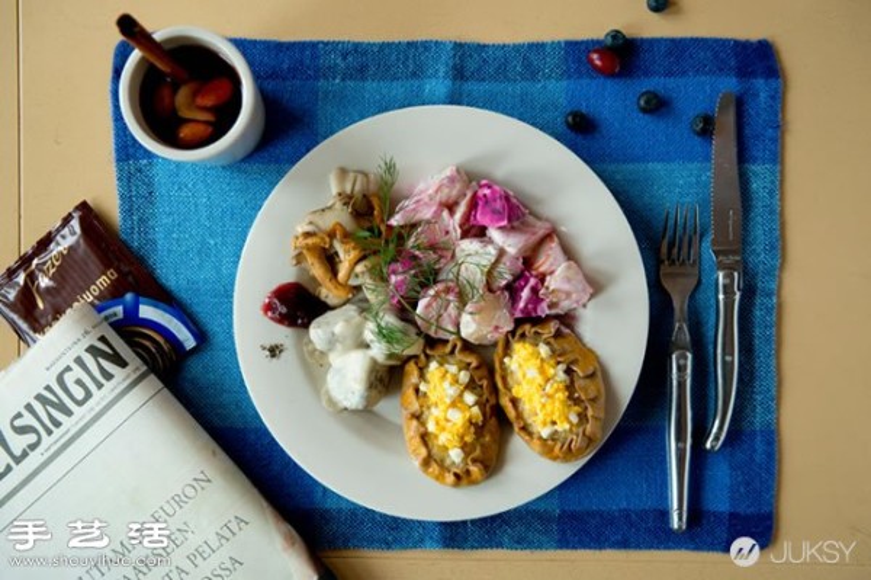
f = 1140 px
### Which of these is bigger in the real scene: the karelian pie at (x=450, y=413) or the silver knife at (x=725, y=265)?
bigger is the silver knife

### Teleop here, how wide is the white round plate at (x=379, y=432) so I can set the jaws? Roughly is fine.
It measures about 267 millimetres.

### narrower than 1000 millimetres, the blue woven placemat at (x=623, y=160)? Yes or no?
yes

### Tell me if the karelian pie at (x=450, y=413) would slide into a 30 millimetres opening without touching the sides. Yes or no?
no

